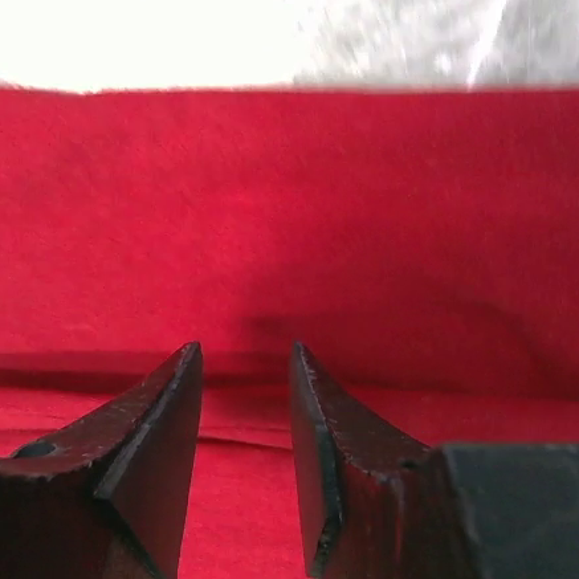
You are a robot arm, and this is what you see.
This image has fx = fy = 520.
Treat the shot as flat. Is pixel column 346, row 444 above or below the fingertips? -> below
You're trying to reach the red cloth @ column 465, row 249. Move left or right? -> right
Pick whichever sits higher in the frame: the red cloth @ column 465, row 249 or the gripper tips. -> the red cloth @ column 465, row 249
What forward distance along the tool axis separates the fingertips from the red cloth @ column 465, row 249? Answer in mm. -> 23 mm
